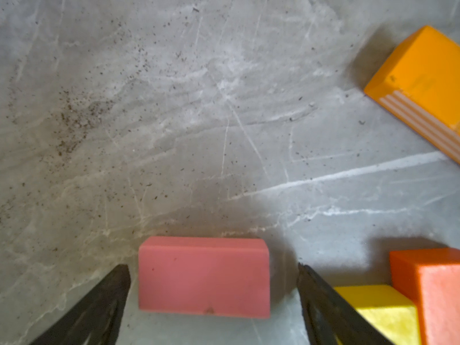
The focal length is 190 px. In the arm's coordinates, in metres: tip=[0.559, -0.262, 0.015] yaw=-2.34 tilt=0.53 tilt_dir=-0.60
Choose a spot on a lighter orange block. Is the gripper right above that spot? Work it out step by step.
Lighter orange block: at (426, 84)
Spot straight below the gripper: (208, 276)
Offset right in the image ≈ 0.094 m
Offset up in the image ≈ 0.083 m
Image right, in the arm's axes = (cos(yaw), sin(yaw)) = (cos(-2.34), sin(-2.34)) = (-0.696, -0.718)
Image up, in the arm's axes = (-sin(yaw), cos(yaw)) = (0.718, -0.696)
Move = offset right * image right + offset up * image up = 0.094 * (-0.696, -0.718) + 0.083 * (0.718, -0.696) = (-0.006, -0.125) m
Goal = tip + move = (0.559, -0.262) + (-0.006, -0.125) = (0.553, -0.387) m
Distance to move = sqrt((-0.006)^2 + (-0.125)^2) = 0.125 m
Lined up (within 0.02 m)? 0.125 >= 0.02, so no
